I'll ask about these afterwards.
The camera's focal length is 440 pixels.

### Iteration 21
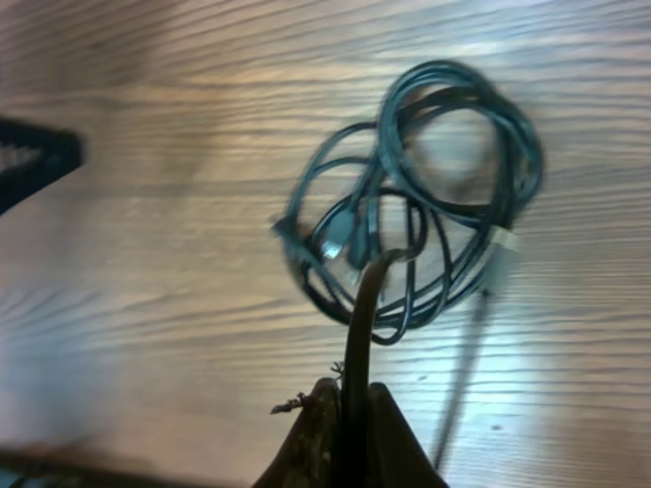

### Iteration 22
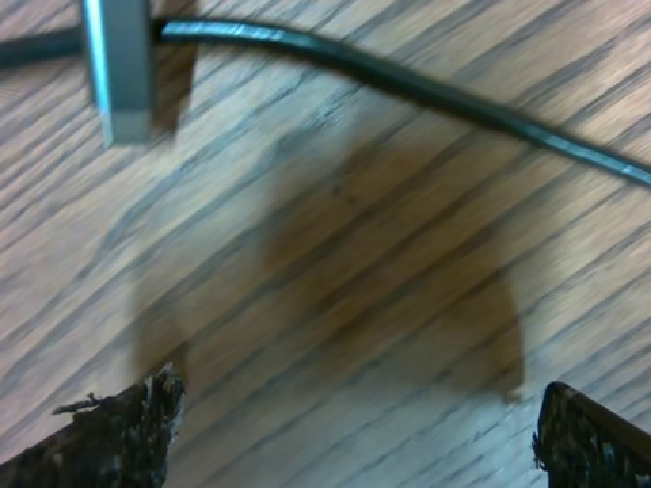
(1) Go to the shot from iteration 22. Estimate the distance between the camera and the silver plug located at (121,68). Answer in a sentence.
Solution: Measured from the camera, the silver plug located at (121,68) is 87 mm away.
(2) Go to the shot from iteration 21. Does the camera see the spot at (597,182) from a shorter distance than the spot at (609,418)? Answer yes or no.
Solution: yes
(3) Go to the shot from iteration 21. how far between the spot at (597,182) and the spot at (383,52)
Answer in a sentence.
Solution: The estimated distance from the spot at (383,52) to the spot at (597,182) is 147 mm.
